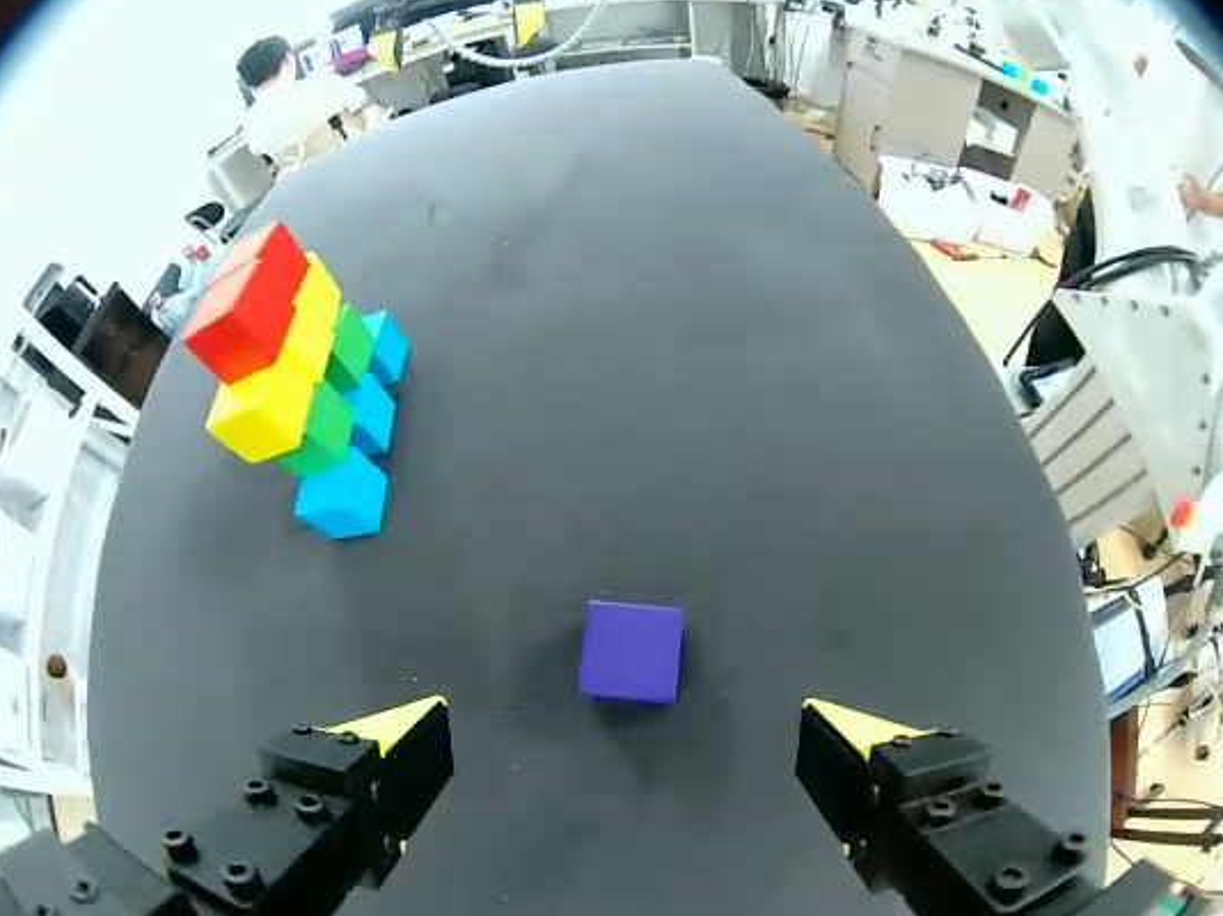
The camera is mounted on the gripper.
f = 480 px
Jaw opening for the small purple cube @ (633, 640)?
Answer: 0.030 metres.
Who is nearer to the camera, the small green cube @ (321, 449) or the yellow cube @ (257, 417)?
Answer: The yellow cube.
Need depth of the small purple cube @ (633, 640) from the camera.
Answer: 0.146 metres.
